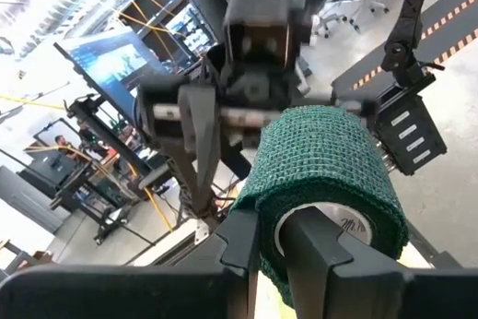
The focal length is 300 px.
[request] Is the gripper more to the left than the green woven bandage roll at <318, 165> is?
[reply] yes
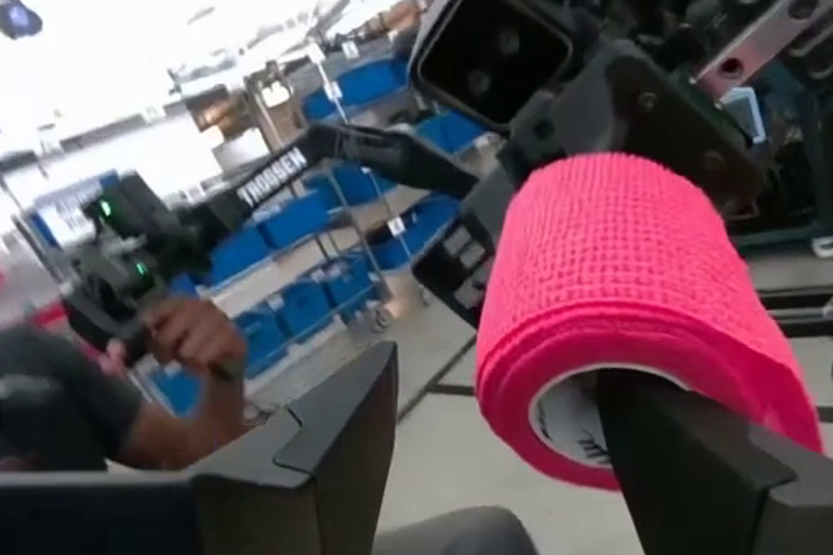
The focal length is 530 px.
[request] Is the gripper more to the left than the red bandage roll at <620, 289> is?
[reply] yes
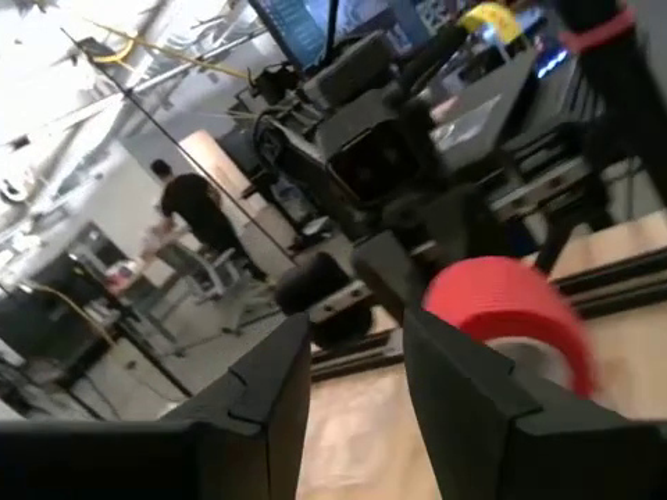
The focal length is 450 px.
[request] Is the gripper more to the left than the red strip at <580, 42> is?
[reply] yes
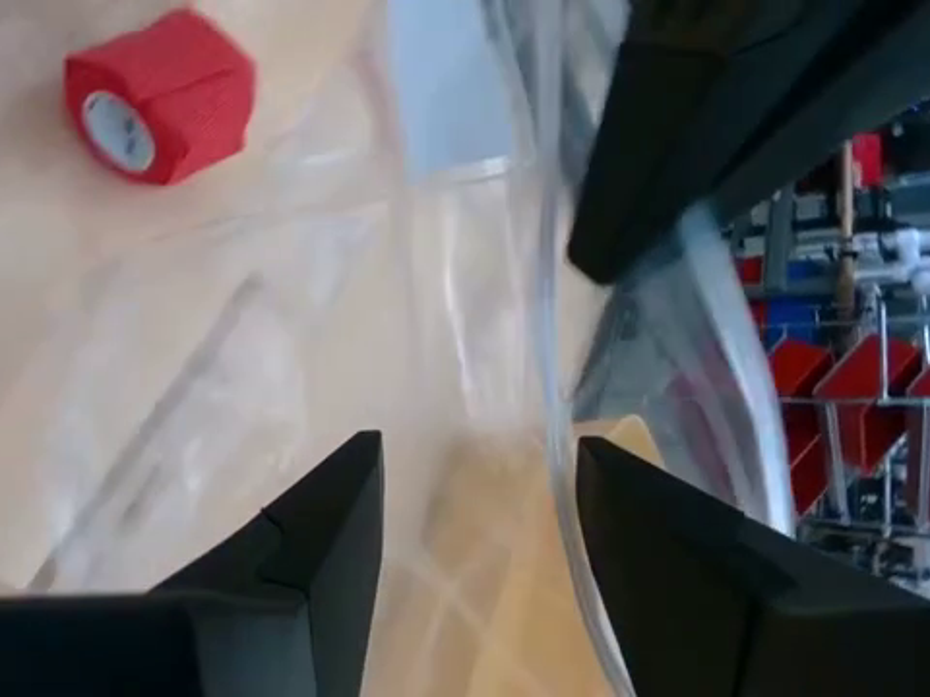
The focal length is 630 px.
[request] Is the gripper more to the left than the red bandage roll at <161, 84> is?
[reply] no
